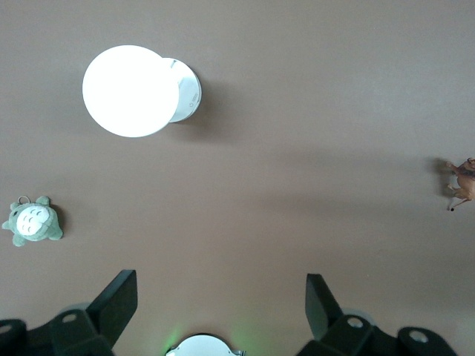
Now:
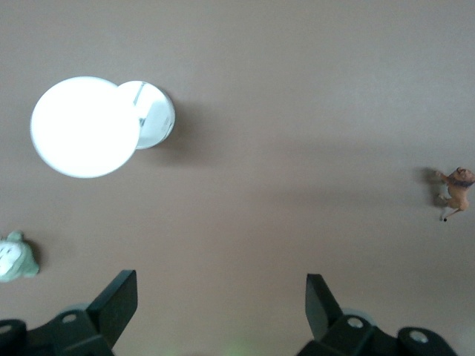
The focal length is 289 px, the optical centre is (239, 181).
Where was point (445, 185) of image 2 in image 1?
[455, 176]
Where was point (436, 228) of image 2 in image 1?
[443, 217]
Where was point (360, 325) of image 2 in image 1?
on the gripper
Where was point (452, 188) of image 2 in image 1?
[461, 178]
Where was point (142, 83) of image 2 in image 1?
[174, 60]
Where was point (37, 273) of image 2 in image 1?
[61, 237]
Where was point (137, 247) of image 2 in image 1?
[157, 218]
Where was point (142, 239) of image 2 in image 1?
[161, 211]
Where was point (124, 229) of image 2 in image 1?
[145, 200]
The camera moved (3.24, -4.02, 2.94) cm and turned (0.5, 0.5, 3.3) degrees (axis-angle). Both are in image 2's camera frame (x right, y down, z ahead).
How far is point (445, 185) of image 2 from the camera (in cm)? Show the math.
Match in image 1: (455, 176)
Lens distortion: small
Without the rotation = (455, 176) rotated by (-0.5, -0.5, -3.3) degrees = (450, 166)
Parallax in y = 166 - 185 = -19 px
Pixels from centre = 166 - 181 = -15 px
Depth = (focal length · move down - pixels from centre · move ahead) / parallax = (289 · (-4.02) - (-15) · 2.94) / (-19) = (-1161.78 - (-44.1)) / (-19) = -1117.68 / (-19) = 58.8 cm
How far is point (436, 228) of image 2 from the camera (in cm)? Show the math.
Match in image 1: (443, 217)
Lens distortion: small
Without the rotation = (443, 217) rotated by (-0.5, -0.5, -3.3) degrees = (441, 208)
Parallax in y = 208 - 228 = -20 px
Pixels from centre = 208 - 181 = 27 px
Depth = (focal length · move down - pixels from centre · move ahead) / parallax = (289 · (-4.02) - 27 · 2.94) / (-20) = (-1161.78 - 79.38) / (-20) = -1241.16 / (-20) = 62.1 cm
